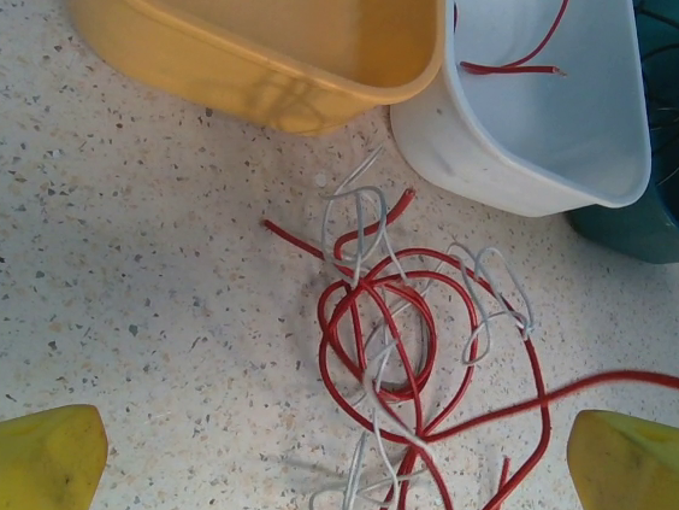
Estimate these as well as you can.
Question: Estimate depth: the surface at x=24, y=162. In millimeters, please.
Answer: Roughly 173 millimeters

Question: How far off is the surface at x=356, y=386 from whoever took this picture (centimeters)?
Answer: Roughly 22.6 centimeters

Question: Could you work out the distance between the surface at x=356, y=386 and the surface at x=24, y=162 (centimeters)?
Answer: Roughly 17.0 centimeters

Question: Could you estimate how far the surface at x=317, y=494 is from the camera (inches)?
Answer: Roughly 8.0 inches

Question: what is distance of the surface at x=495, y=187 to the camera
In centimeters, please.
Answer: Roughly 25.7 centimeters

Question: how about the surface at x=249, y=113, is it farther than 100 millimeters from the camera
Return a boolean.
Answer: True

